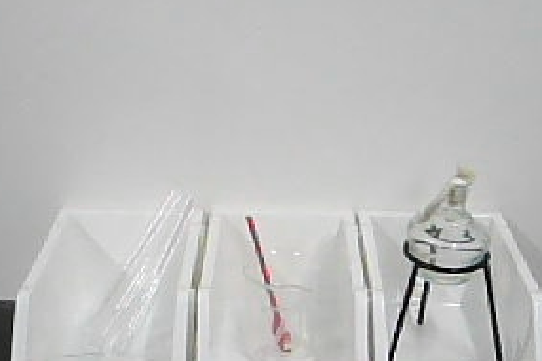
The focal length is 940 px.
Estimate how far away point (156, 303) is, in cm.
102.3
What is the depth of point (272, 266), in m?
1.013
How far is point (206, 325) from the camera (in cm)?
84.2
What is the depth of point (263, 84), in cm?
95.7
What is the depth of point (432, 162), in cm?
98.5
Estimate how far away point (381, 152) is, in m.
0.983
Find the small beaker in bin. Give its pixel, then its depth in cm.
(261, 341), 97.1 cm
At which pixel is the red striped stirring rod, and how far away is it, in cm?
(284, 337), 96.3 cm
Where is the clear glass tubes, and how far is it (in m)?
(145, 280), 0.995 m
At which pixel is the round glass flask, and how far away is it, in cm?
(447, 244), 91.5 cm
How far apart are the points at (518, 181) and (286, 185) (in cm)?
24.6
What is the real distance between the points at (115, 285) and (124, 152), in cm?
14.6
